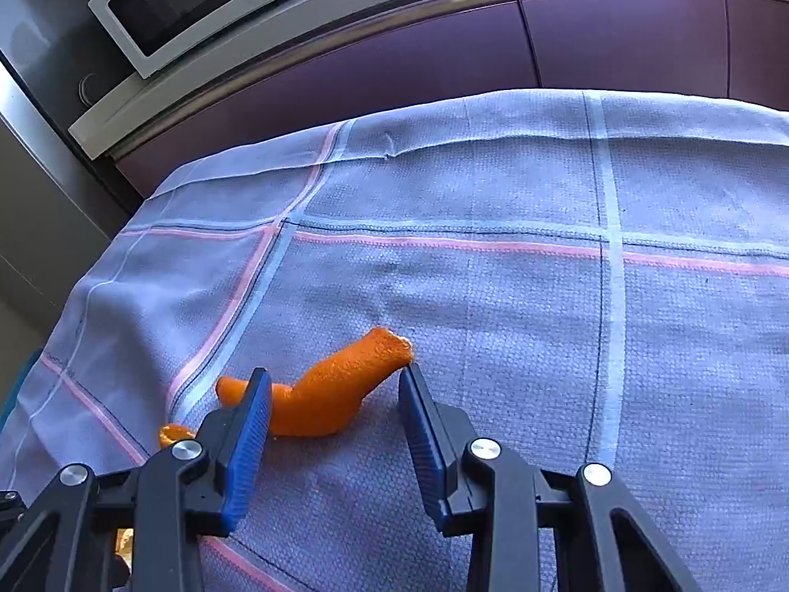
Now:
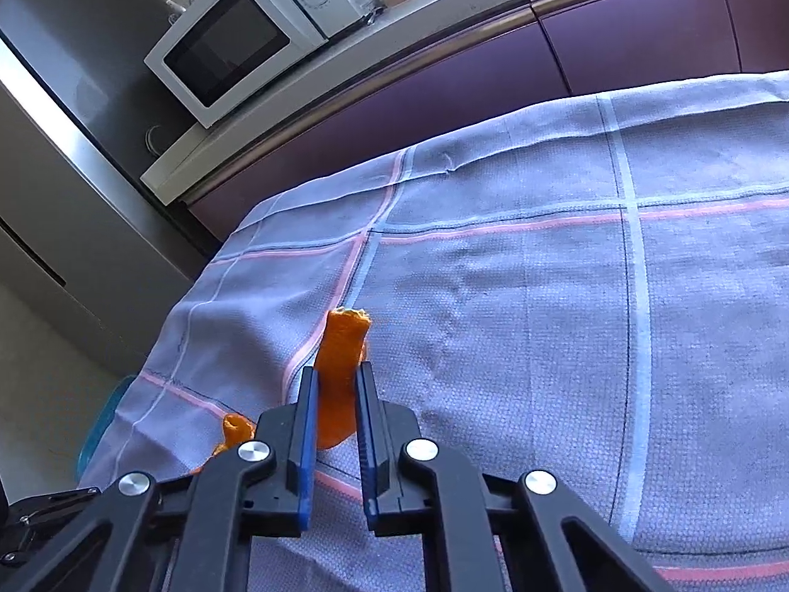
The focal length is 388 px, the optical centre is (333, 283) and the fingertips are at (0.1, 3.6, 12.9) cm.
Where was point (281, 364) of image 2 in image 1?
[166, 378]
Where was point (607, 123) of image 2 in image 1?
[594, 128]
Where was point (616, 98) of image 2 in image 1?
[608, 100]
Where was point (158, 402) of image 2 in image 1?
[53, 395]
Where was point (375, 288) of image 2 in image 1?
[280, 298]
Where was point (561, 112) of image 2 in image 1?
[537, 104]
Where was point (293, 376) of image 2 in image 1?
[179, 393]
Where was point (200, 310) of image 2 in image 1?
[100, 290]
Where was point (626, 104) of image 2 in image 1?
[620, 110]
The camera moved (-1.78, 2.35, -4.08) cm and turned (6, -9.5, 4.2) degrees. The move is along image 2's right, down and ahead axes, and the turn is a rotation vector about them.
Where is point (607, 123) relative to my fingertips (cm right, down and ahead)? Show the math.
Match in image 1: (594, 128)
Lens distortion: too large to triangulate
Depth ≈ 17.2 cm
Right of the camera ≈ 16.3 cm
Down from the camera ≈ -9.5 cm
Offset = (right, down, depth) - fingertips = (16.3, -9.5, 17.2) - (0.1, 3.6, 12.9) = (16.2, -13.1, 4.3) cm
Between the fingers? no
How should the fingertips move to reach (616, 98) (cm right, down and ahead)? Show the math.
Match in image 1: (608, 100)
Lens distortion: too large to triangulate
Depth ≈ 17.1 cm
Right of the camera ≈ 17.6 cm
Down from the camera ≈ -11.4 cm
Offset = (right, down, depth) - fingertips = (17.6, -11.4, 17.1) - (0.1, 3.6, 12.9) = (17.5, -15.0, 4.2) cm
Between the fingers? no
